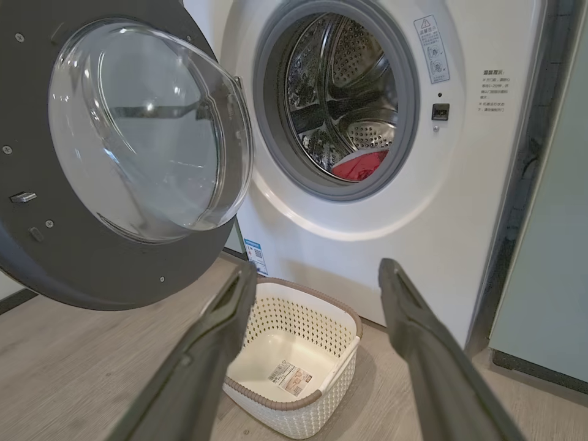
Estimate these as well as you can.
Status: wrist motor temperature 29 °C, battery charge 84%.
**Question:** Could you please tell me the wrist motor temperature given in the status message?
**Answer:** 29 °C

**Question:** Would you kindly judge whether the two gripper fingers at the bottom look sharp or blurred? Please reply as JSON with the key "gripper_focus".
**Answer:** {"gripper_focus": "blurred"}

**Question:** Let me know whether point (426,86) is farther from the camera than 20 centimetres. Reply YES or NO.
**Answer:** YES

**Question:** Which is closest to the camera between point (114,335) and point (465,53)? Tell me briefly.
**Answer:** point (465,53)

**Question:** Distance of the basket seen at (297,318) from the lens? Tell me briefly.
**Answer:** Around 68.0 centimetres.

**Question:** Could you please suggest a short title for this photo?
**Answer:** Laundry time

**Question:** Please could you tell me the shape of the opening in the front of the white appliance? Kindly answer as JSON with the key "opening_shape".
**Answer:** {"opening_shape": "round"}

